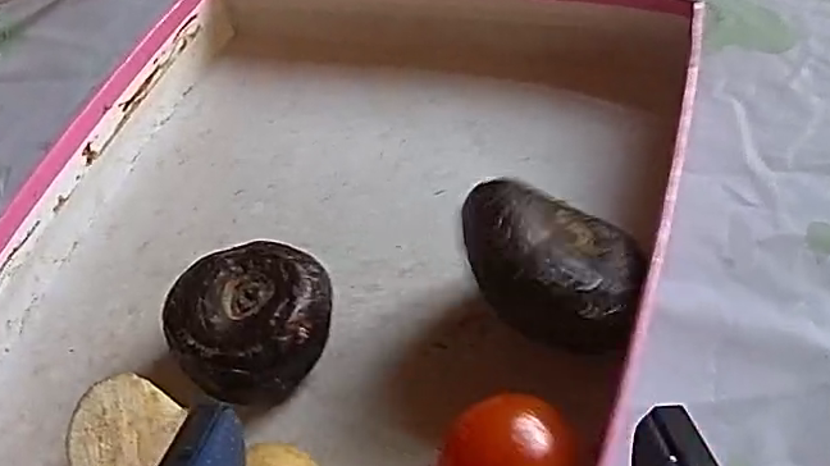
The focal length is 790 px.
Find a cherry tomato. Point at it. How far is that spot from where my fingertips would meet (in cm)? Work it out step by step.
Where the fingertips would meet: at (442, 427), depth: about 12.9 cm
Cherry tomato: at (509, 451), depth: about 15.0 cm
Forward = object depth - fingertip depth = 15.0 - 12.9 = 2.1 cm
Right of the fingertips: about 1.3 cm
Down from the fingertips: about 1.1 cm
Distance = sqrt(forward^2 + right^2 + down^2) = sqrt(2.1^2 + 1.3^2 + 1.1^2) = 2.7 cm
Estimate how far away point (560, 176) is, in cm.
22.5
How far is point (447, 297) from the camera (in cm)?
20.5
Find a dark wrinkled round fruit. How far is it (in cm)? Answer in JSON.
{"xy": [246, 313], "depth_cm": 18.6}
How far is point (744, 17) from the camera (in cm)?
25.8
